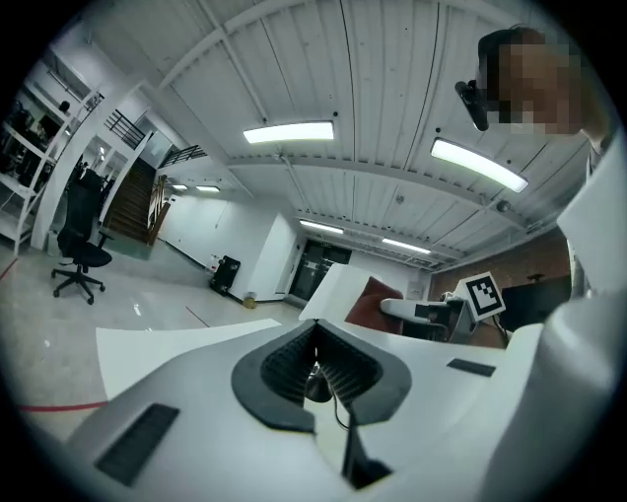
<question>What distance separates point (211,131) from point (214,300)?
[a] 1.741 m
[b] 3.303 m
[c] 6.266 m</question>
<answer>[b] 3.303 m</answer>
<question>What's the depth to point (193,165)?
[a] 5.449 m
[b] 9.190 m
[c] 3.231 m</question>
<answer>[c] 3.231 m</answer>
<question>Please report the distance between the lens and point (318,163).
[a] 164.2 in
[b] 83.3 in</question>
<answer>[b] 83.3 in</answer>
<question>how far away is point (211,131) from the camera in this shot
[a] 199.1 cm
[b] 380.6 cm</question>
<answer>[a] 199.1 cm</answer>
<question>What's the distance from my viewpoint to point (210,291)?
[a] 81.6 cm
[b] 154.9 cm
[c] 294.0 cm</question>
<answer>[c] 294.0 cm</answer>
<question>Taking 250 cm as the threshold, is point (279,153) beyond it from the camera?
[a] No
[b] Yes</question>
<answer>[a] No</answer>
